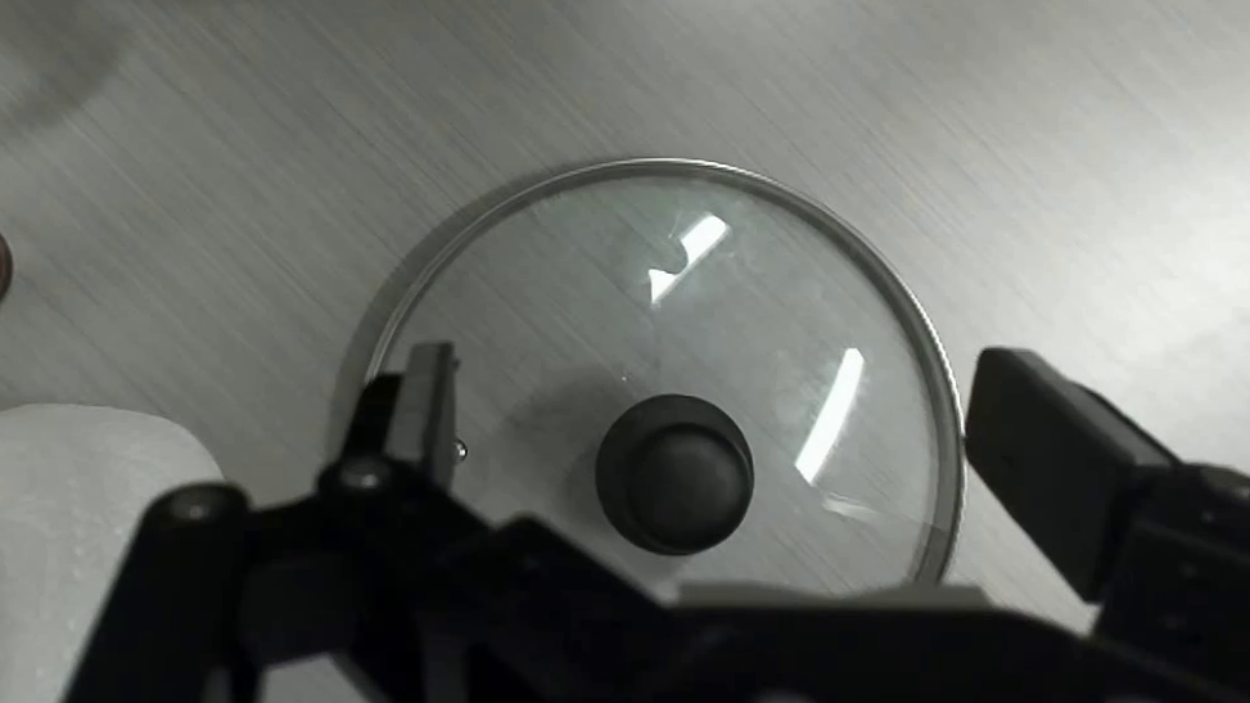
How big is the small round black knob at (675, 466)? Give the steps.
Physical size ~ 5.7 cm
Edges: (675, 395), (675, 554)
Size in the image = 554 - 395 = 159 px
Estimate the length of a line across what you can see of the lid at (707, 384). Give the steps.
Physical size ~ 23.9 cm
Edges: (432, 261), (960, 497)
Size in the image = sqrt((960 - 432)**2 + (497 - 261)**2) = 578 px
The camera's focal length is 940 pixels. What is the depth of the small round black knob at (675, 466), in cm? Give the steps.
Depth = focal length * physical size / size in the image = 940 * 5.7 / 159 = 33.7 cm
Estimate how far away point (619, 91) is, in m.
0.39
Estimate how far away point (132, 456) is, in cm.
31.3
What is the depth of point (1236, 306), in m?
0.40
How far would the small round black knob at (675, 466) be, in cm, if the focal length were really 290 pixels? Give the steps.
Depth = focal length * physical size / size in the image = 290 * 5.7 / 159 = 10.4 cm
